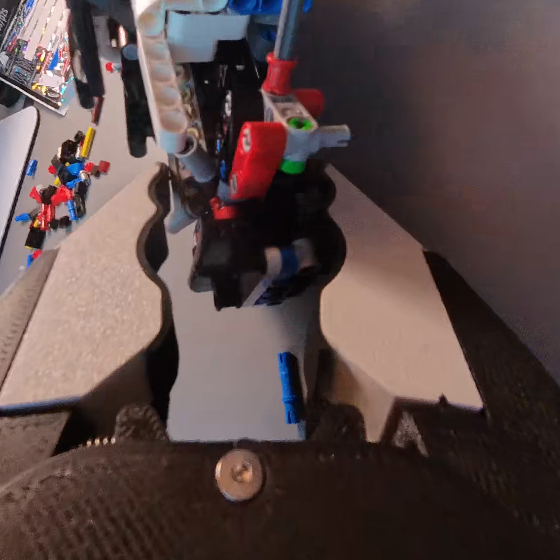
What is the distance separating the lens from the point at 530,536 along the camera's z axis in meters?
0.058

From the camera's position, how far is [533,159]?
123mm

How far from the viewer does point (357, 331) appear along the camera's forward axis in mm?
79

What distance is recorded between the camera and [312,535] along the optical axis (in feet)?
0.172

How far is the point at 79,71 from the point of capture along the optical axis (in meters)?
0.118

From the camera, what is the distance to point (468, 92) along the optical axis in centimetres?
13.5

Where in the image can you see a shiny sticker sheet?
(39, 47)

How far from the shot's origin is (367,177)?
0.499 feet

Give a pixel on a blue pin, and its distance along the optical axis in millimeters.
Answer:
(290,385), 155 millimeters

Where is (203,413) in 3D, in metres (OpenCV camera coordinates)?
(-0.034, 0.054, 0.182)

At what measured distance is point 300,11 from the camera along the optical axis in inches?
3.37

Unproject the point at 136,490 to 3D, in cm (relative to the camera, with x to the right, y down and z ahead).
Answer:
(-1.8, 2.5, 5.3)

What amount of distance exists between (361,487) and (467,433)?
21 millimetres
